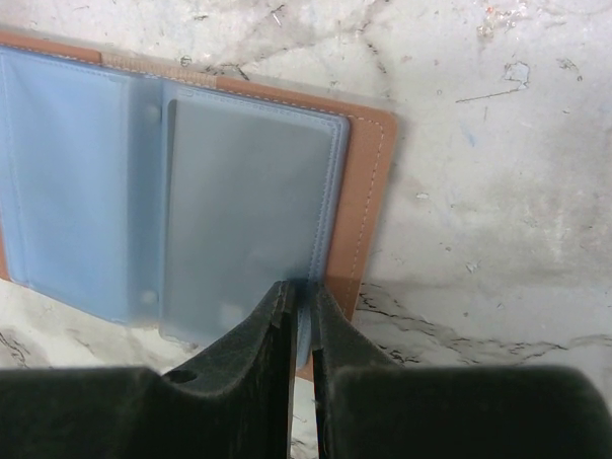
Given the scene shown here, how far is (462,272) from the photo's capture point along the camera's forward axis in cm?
14.2

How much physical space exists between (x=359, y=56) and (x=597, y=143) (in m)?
0.072

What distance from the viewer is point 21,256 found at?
0.629 ft

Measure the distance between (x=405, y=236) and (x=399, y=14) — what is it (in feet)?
0.219

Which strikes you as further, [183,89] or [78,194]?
[78,194]

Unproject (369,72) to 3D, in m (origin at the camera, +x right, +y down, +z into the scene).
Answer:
(0.019, -0.047, 0.132)

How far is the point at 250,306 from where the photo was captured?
0.170m

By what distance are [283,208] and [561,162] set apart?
8.7 centimetres

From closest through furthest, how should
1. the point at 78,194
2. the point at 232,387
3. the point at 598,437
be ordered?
the point at 598,437 < the point at 232,387 < the point at 78,194

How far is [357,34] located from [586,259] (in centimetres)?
9.7

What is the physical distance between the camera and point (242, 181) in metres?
0.153

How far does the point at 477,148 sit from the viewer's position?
5.10 inches

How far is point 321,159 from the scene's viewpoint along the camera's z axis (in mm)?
142

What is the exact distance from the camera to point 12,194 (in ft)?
0.599

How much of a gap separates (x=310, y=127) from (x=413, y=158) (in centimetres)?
3.4

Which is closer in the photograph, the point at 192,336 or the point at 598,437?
the point at 598,437

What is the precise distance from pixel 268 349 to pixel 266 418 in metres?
0.014

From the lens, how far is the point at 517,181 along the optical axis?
0.424ft

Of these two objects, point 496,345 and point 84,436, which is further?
point 496,345

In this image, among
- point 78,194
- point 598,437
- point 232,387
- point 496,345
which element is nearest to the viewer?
point 598,437

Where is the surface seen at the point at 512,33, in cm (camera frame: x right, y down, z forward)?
(5.6, -5.3, 11.9)

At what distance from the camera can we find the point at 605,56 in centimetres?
11.4

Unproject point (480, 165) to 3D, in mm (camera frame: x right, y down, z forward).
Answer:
(53, -19, 131)
